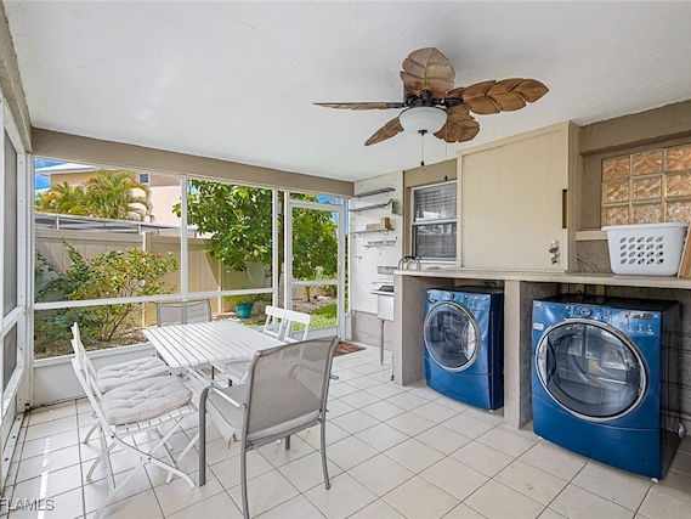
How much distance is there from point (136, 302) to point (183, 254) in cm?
69

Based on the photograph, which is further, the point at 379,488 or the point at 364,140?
the point at 364,140

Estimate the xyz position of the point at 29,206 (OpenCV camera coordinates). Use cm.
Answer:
(-278, -47, 325)

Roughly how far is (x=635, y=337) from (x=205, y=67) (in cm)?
304

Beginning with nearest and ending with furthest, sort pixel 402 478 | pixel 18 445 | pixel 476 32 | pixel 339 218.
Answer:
pixel 476 32
pixel 402 478
pixel 18 445
pixel 339 218

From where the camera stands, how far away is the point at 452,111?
2.03m

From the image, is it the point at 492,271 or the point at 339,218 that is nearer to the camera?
the point at 492,271

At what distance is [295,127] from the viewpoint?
125 inches

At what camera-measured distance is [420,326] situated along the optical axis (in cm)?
372

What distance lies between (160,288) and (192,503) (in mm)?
2634

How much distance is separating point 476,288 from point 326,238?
8.79 feet

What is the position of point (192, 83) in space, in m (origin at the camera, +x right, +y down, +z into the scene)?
(-1.01, -1.16, 2.40)

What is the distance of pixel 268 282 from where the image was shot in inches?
196

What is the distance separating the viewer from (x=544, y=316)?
2480 millimetres

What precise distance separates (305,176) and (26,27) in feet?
10.9

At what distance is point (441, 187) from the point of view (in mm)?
4454

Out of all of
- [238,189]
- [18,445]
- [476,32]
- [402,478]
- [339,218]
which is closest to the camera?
[476,32]

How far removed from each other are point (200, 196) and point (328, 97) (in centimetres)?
244

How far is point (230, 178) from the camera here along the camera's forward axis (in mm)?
4351

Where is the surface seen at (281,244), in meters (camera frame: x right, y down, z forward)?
(-0.89, -0.20, 5.03)

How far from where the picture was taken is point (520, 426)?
2728mm

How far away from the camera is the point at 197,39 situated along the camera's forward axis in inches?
75.4

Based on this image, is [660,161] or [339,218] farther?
[339,218]
